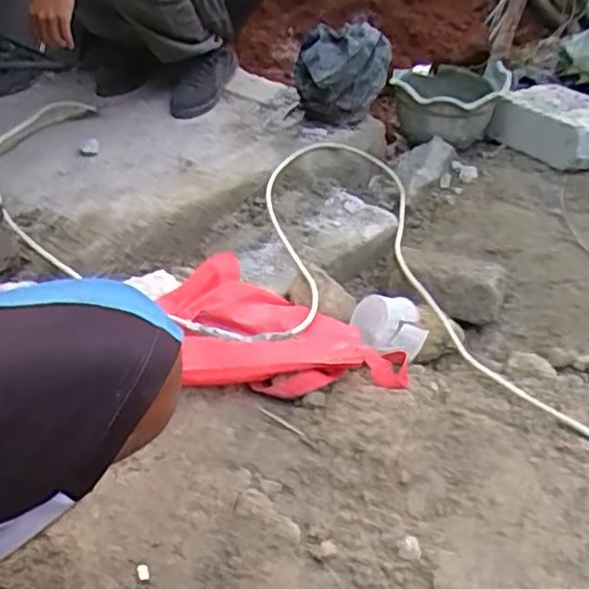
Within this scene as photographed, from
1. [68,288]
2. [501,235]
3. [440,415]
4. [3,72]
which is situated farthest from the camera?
[3,72]

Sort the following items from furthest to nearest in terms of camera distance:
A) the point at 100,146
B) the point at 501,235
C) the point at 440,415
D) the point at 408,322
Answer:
the point at 100,146 → the point at 501,235 → the point at 408,322 → the point at 440,415

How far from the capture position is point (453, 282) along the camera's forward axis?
1115 millimetres

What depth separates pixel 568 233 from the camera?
1261mm

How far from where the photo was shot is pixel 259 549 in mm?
755

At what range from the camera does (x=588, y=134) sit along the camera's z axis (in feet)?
4.454

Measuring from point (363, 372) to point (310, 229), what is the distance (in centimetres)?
39.4

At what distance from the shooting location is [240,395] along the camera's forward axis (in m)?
0.937

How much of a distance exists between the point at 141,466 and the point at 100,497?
2.49 inches

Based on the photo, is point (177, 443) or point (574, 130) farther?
point (574, 130)

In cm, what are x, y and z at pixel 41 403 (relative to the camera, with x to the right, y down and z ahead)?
(-16.2, 7.0, 44.5)

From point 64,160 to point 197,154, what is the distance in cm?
28.4

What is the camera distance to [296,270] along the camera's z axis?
1.181 metres

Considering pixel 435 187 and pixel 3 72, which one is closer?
pixel 435 187

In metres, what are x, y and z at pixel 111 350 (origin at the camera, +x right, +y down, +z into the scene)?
(-0.120, 0.037, 0.456)

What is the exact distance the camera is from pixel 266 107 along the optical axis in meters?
1.574

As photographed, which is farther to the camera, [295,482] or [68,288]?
[295,482]

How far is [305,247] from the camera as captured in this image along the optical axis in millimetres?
1245

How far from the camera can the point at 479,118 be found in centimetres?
146.0

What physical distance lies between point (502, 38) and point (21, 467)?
68.94 inches

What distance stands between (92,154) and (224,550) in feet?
3.248

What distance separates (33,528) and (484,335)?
83.9 cm

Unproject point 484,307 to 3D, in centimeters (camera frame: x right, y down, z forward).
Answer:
(29.5, 2.0, 109.0)
